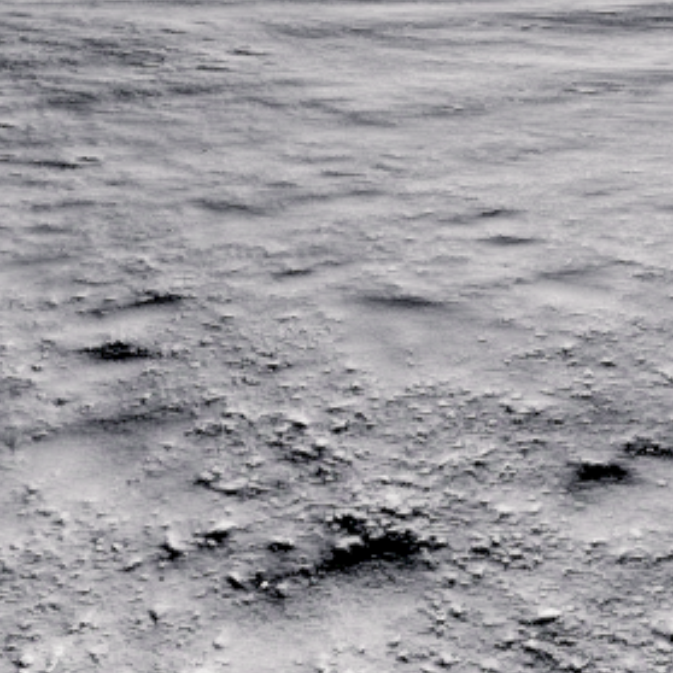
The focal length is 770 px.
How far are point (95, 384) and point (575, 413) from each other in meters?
3.54

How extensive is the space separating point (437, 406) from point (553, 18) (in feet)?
108

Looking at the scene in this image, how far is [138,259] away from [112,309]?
142 cm

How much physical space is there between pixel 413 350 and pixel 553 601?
263 cm

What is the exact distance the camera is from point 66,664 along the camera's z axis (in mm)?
3767

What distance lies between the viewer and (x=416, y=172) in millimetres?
11292

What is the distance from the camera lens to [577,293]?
6673 millimetres

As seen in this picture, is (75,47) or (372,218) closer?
(372,218)

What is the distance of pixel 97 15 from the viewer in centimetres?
3290

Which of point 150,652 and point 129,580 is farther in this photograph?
point 129,580

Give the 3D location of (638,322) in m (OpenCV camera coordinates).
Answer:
(2.40, -0.15, 6.04)

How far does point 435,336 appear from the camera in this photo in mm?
6207

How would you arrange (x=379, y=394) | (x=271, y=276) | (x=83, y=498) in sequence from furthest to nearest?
1. (x=271, y=276)
2. (x=379, y=394)
3. (x=83, y=498)

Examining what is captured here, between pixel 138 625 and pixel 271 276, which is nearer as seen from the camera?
pixel 138 625

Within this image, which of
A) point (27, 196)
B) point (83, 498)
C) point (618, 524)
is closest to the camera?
point (618, 524)

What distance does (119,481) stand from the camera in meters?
4.97

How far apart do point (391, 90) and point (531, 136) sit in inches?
246

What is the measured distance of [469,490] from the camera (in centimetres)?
446

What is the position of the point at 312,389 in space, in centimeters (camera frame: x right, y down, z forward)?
(-16, 33, 568)

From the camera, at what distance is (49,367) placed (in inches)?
255

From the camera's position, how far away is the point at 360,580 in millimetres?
3971

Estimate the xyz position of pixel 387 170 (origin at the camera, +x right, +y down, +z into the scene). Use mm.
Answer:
(791, -2599, 11527)

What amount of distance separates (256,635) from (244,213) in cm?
699
